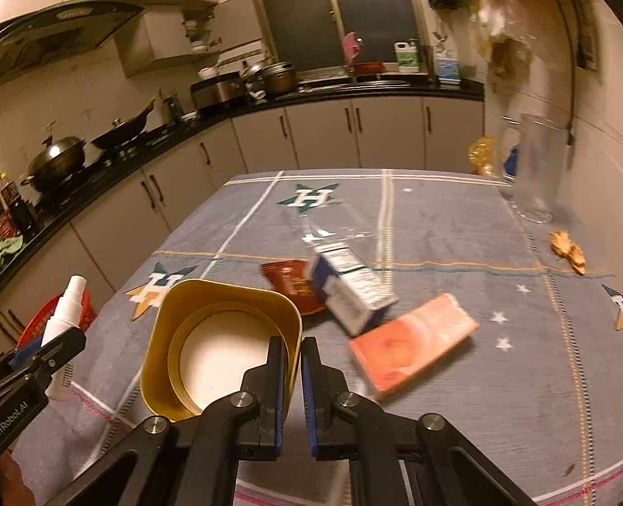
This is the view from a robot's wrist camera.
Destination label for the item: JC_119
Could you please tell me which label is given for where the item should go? The item should go to the place labelled JC_119.
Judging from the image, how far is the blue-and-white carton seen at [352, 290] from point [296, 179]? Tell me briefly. Looks like 35.3 cm.
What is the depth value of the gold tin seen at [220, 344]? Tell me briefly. About 12.8 cm from the camera.
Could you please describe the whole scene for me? A table with a greyish patterned cloth stands in a kitchen, holding a gold container, a small box, an orange-red rectangular pack, a dark red packet and a clear pitcher. Behind it, pale cabinets with a dark countertop run along the walls, with pots and a pan on the left. Black gripper jaws reach in from the bottom of the view.
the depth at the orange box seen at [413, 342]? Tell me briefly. The depth is 19.0 cm.
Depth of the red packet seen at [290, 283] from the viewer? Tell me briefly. Somewhere near 25.3 cm.
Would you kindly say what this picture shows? The picture shows a robotic gripper reaching over a cloth-covered table with several containers and packets on it, in a kitchen.
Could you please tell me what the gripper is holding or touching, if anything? The gripper's jaws appear to be at the edge of a gold, open-topped container, though it isn't clear whether they are gripping it.
